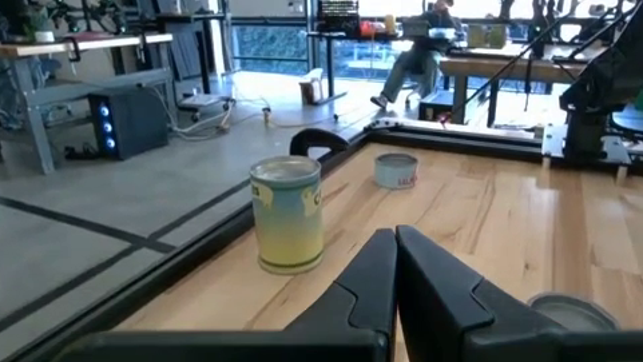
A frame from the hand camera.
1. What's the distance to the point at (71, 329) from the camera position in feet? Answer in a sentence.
The depth is 1.1 feet.
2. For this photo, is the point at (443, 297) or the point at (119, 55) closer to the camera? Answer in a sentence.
The point at (443, 297) is the nearer one.
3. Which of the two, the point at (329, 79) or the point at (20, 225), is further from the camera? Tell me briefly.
Probably the point at (329, 79).
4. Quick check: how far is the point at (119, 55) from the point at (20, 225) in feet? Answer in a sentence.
They're about 5.8 feet apart.
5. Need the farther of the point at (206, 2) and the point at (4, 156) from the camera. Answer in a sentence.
The point at (206, 2) lies farther out.
